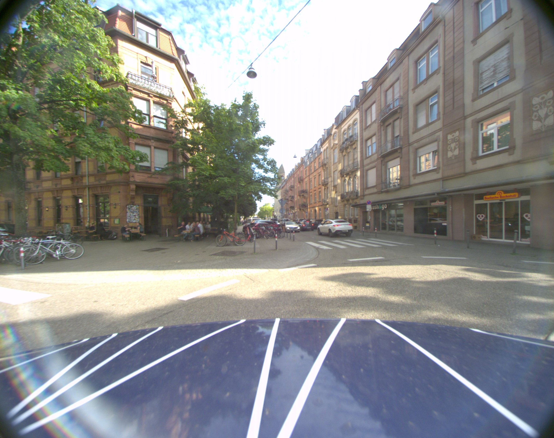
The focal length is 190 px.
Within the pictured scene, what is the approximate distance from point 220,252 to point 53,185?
63.5 feet

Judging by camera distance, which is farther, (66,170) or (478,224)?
(478,224)

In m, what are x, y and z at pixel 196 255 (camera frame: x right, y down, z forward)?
(-3.88, 1.63, 9.26)

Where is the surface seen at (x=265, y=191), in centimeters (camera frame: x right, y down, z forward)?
(-71, -166, 1111)

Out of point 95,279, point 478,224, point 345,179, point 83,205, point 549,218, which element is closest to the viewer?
point 95,279

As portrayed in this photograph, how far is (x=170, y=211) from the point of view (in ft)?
50.3

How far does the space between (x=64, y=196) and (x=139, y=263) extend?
652 inches

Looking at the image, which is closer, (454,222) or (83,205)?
(454,222)

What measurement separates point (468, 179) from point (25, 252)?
21861 millimetres

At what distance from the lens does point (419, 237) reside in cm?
1525

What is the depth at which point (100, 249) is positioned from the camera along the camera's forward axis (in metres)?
11.6

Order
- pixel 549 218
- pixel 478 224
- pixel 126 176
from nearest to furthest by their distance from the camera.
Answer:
pixel 549 218, pixel 478 224, pixel 126 176

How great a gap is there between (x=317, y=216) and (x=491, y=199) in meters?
29.7

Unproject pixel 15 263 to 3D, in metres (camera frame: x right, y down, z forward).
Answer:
(-9.94, 1.59, 7.35)

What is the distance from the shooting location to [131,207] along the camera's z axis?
15.3m

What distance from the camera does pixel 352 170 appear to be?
25.1 meters

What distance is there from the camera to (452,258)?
7.92 m

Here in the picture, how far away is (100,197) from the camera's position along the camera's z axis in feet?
52.2

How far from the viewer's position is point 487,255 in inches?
331

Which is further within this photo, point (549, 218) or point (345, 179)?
point (345, 179)

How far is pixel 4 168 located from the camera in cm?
1090

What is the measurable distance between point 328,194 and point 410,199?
20240 mm

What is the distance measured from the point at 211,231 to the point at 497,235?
20.5 meters
